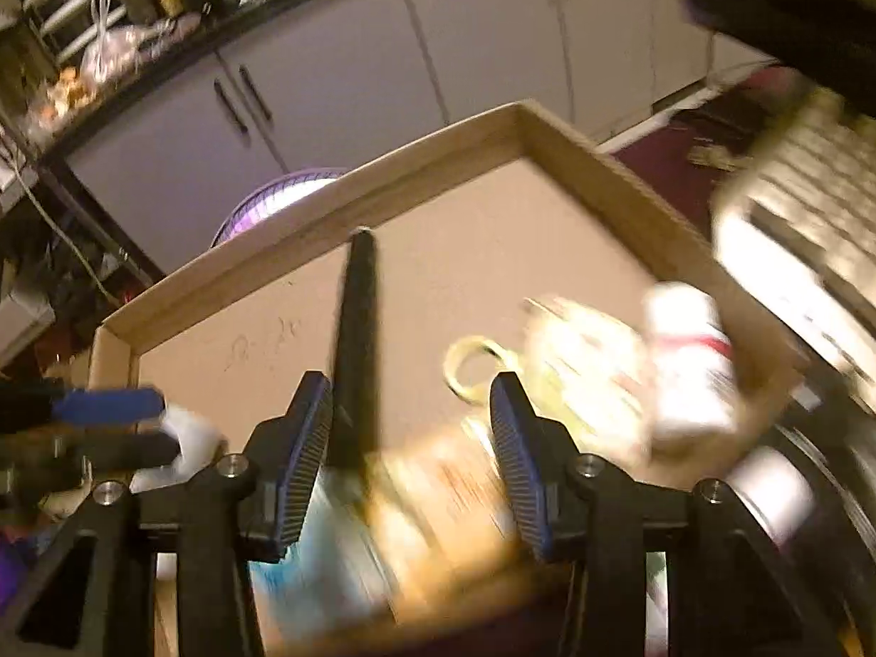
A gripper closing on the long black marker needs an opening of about 20 mm.
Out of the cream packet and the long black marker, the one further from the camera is the long black marker.
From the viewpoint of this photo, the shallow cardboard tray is 215 mm away.
